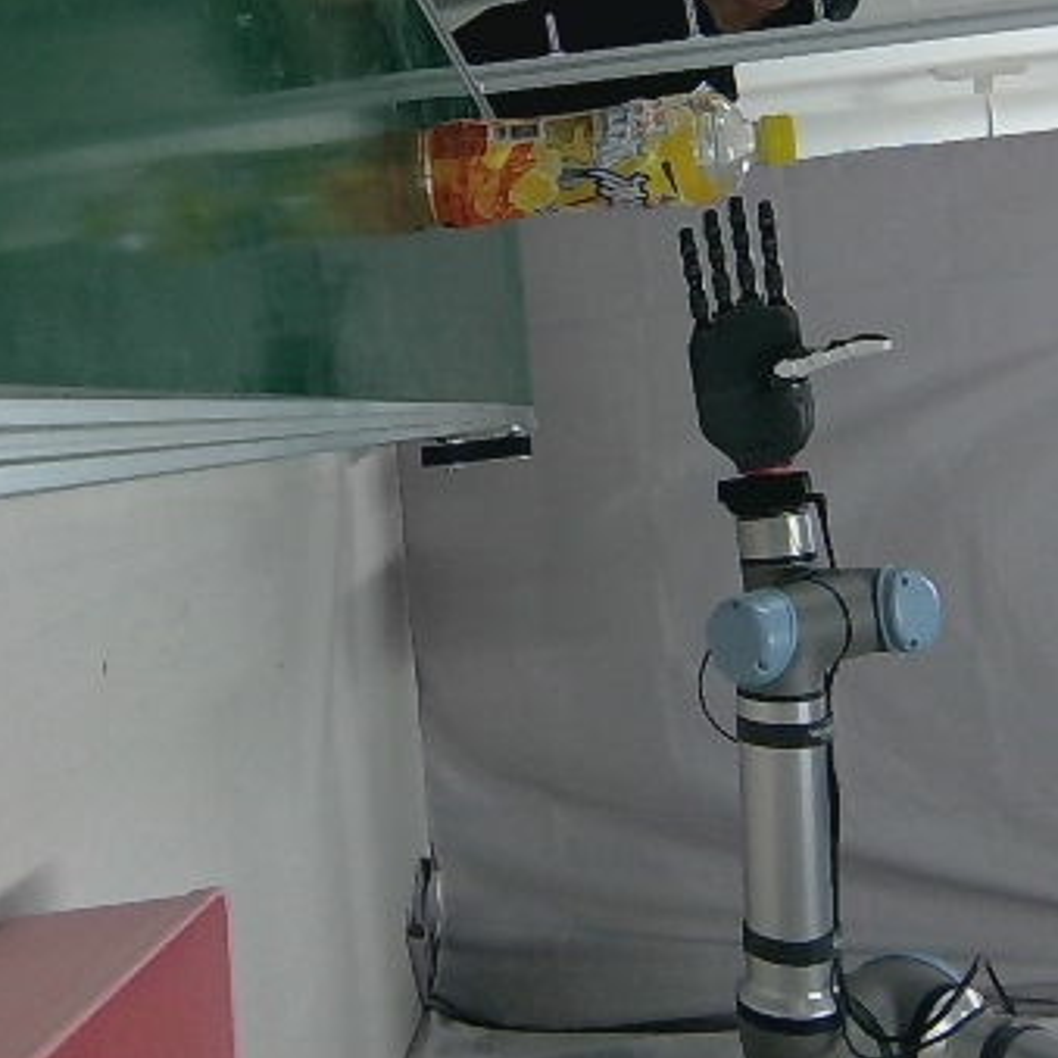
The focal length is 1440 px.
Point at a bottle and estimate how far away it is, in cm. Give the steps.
Location: (507, 160)
Endpoints: (604, 110), (613, 206)
Size in pixels = sqrt((613 - 604)^2 + (206 - 110)^2) = 96 px
Actual size: about 6.1 cm
Distance from the camera = focal length * actual size / size in pixels = 1440 * 6.1 / 96 = 91.5 cm
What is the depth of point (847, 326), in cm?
172.0
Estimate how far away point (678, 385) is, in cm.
172.3
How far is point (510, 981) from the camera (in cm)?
169.0
